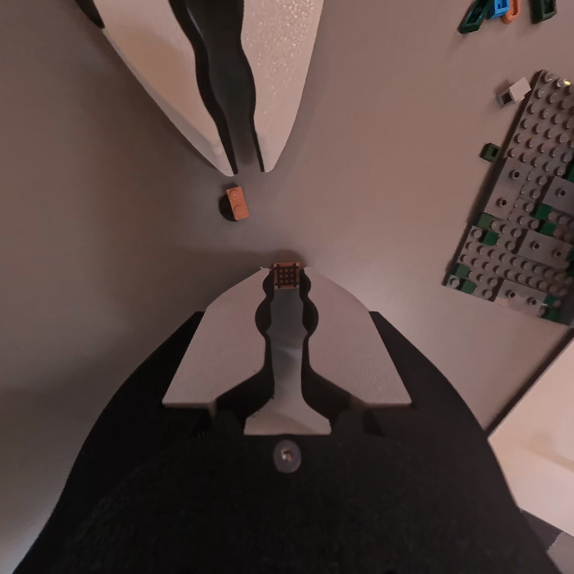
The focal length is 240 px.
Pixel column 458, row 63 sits 13 cm from the camera.
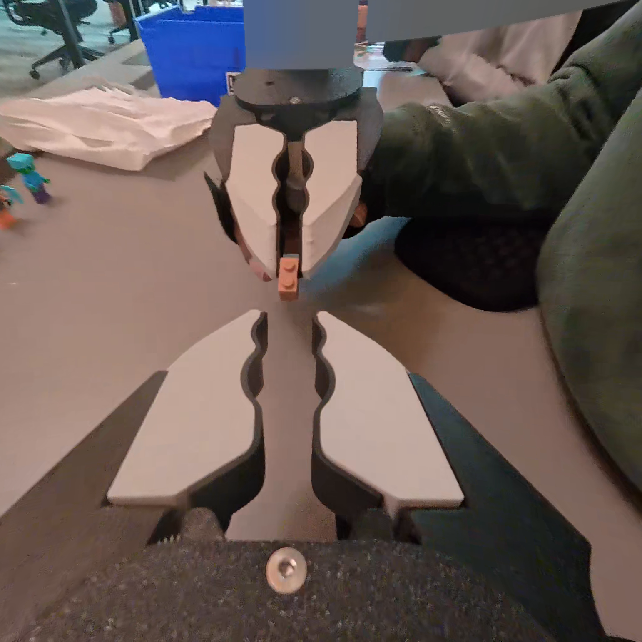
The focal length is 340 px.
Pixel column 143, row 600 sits 4 cm from the camera.
